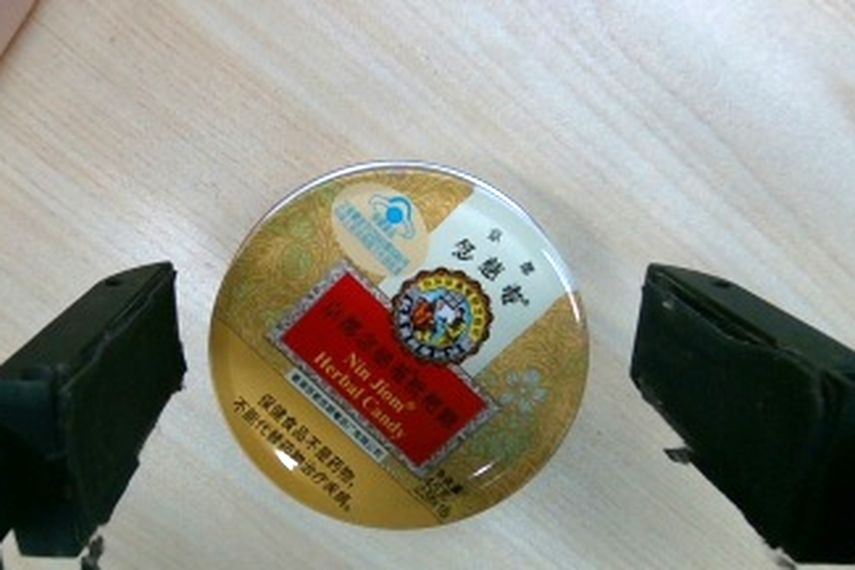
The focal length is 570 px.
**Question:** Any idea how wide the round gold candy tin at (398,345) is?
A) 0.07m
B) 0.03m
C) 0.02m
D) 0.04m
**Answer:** A) 0.07m

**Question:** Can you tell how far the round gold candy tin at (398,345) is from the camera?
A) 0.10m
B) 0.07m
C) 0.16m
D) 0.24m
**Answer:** A) 0.10m

